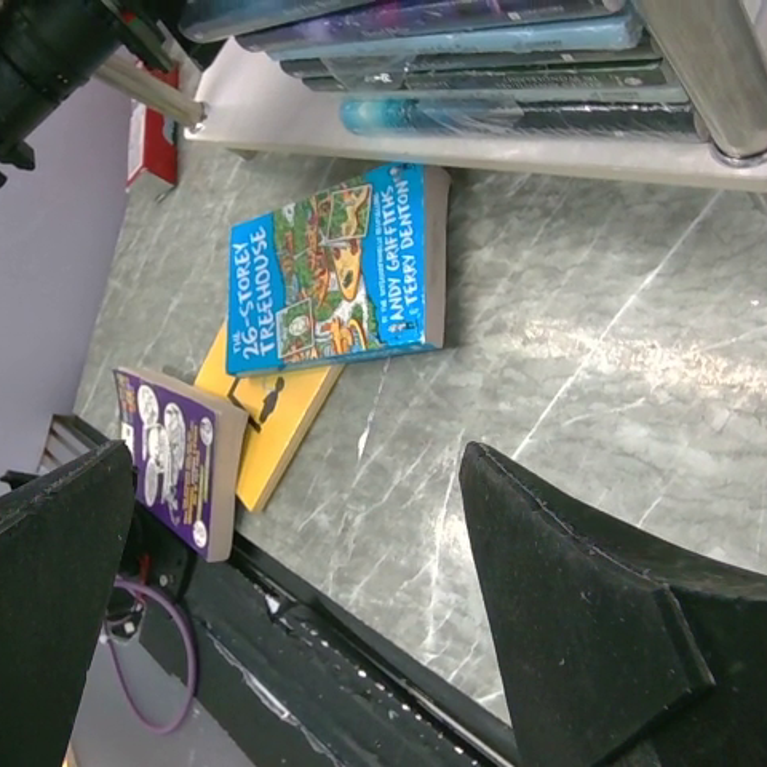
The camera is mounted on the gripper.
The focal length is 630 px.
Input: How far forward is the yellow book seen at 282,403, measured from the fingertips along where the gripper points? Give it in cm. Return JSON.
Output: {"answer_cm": 22.9}
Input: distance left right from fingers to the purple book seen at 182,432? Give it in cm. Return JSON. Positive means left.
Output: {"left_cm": 11.6}
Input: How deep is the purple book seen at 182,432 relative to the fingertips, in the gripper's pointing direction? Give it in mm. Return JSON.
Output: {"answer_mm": 239}
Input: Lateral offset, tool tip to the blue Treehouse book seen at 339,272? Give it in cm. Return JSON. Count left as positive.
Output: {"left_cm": -1.9}
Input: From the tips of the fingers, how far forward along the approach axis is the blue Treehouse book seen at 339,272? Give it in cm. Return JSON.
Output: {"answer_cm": 26.7}
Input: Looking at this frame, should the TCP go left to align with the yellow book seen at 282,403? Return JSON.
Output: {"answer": true}
